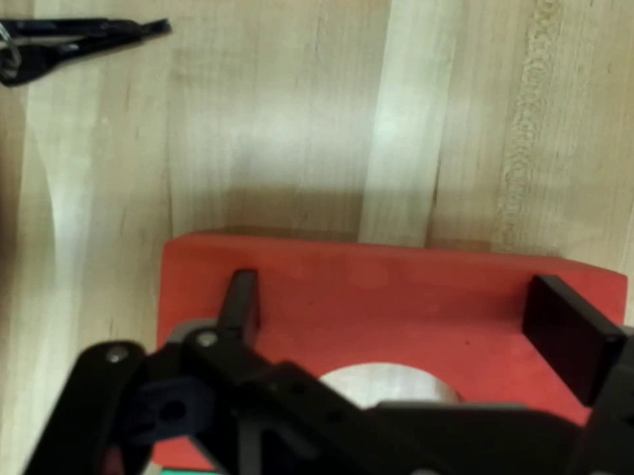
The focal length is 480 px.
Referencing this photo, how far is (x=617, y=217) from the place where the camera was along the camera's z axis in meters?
0.19

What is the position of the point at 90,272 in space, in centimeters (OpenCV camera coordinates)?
(-9.0, 1.4, 19.0)

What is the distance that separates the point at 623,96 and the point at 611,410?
149mm

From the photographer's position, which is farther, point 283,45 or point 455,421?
point 283,45

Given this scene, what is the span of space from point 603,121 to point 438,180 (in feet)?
0.22

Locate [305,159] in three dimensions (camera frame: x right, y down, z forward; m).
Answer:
(-0.005, -0.030, 0.188)

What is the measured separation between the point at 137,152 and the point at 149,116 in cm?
1.5

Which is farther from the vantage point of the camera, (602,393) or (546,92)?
(546,92)

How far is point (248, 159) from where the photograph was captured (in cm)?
18.8

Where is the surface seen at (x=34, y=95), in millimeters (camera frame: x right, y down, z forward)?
(-108, -55, 183)

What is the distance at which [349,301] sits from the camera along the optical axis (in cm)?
16.2

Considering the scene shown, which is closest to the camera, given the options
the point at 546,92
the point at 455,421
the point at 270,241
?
the point at 455,421

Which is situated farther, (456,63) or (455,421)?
(456,63)

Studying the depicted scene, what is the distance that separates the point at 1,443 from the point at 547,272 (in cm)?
21.9

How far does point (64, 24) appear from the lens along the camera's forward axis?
0.17 m

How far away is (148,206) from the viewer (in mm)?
188

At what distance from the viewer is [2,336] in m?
0.19

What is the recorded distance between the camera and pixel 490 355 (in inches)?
6.51

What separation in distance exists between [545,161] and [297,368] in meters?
0.14

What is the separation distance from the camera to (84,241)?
18.8 cm

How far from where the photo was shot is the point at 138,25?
0.18 m

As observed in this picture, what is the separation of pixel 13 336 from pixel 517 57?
0.23 m

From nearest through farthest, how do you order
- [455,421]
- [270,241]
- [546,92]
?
[455,421]
[270,241]
[546,92]
